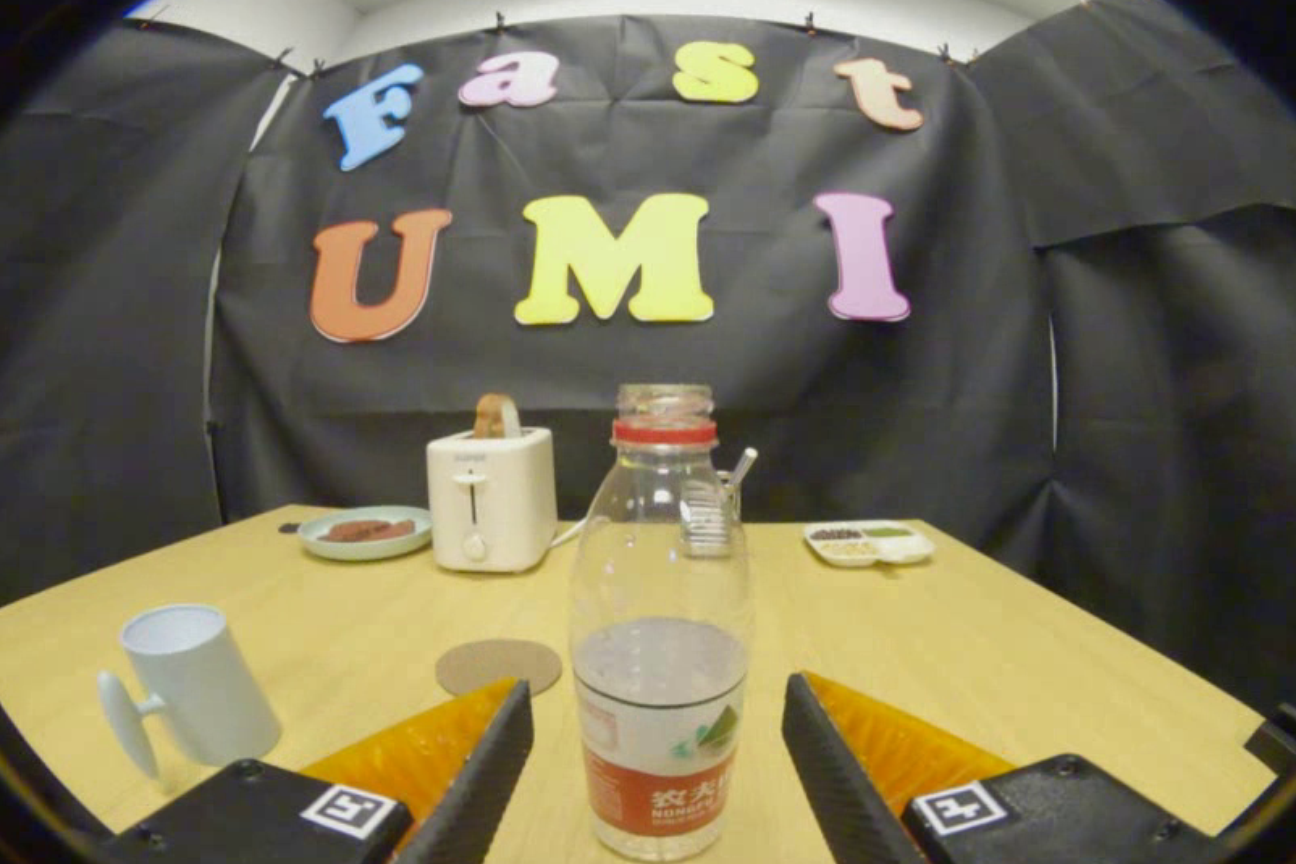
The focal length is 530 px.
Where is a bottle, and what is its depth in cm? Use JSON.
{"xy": [658, 591], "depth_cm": 16.0}
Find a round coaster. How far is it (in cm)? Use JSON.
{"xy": [485, 661], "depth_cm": 38.2}
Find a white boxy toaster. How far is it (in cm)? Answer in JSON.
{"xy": [485, 470], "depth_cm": 55.0}
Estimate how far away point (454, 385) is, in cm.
88.4
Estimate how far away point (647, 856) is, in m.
0.186
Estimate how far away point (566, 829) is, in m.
0.217
